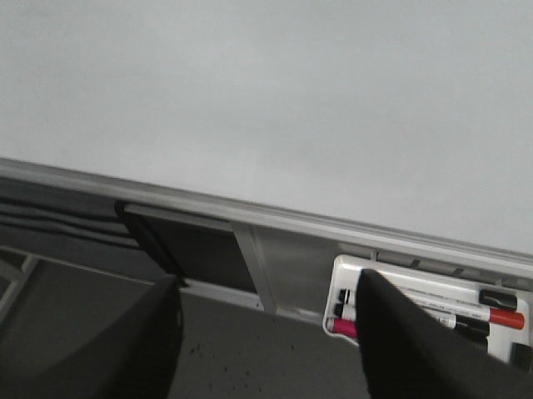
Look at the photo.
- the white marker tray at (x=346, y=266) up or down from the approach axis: down
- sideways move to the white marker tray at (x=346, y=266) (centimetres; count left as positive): -8.4
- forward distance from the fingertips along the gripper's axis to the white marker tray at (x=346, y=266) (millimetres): 271
